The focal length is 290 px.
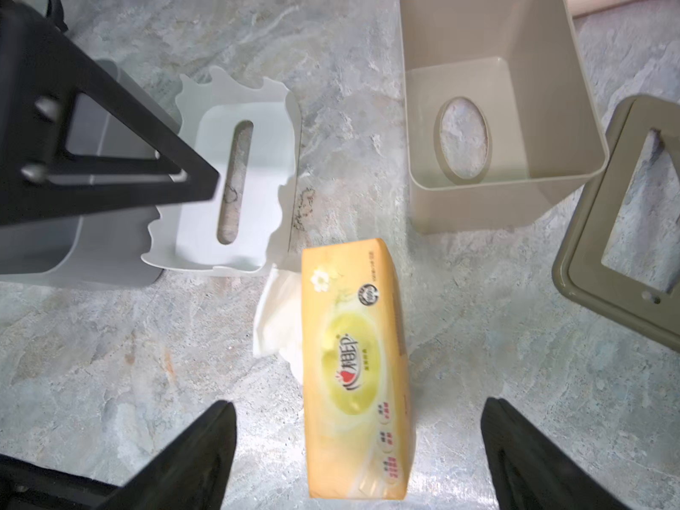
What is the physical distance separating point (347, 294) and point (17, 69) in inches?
5.84

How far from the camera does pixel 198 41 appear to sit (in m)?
0.38

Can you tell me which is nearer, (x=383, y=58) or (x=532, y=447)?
(x=532, y=447)

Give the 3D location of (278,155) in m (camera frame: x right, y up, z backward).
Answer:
(-0.065, 0.099, -0.309)

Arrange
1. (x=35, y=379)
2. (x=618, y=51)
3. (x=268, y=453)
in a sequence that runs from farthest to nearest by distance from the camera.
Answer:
(x=35, y=379), (x=618, y=51), (x=268, y=453)

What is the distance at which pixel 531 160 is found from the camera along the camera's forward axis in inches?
9.97

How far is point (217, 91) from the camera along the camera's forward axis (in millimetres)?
344

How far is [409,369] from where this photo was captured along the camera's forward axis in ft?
0.78

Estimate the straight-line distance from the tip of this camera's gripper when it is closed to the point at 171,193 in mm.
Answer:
128

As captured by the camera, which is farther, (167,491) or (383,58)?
(383,58)

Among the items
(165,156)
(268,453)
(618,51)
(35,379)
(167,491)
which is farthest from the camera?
(35,379)

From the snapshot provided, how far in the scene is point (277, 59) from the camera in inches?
13.58

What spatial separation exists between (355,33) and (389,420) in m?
0.37

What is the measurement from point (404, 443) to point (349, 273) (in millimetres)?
89

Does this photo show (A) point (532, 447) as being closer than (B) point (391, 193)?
Yes

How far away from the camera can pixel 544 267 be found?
0.24m

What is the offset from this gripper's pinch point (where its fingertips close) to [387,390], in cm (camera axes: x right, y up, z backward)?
(2.0, -1.8, -5.8)

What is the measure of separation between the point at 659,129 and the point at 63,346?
1.987 feet

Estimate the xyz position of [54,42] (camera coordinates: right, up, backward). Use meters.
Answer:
(-0.091, 0.064, -0.096)

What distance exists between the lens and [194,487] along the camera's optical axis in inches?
3.09

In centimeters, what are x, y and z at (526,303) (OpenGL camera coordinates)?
(15.7, -3.8, -23.3)

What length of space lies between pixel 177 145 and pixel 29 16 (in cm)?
5.2

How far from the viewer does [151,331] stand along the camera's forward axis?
0.951 ft

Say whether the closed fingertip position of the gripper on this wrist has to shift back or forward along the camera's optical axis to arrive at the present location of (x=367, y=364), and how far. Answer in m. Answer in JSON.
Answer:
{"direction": "forward", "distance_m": 0.062}

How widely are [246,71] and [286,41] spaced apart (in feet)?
0.20

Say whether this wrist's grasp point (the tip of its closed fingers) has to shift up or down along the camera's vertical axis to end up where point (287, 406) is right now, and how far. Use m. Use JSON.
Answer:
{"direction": "down", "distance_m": 0.070}

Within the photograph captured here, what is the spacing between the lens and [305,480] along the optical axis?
0.23 meters
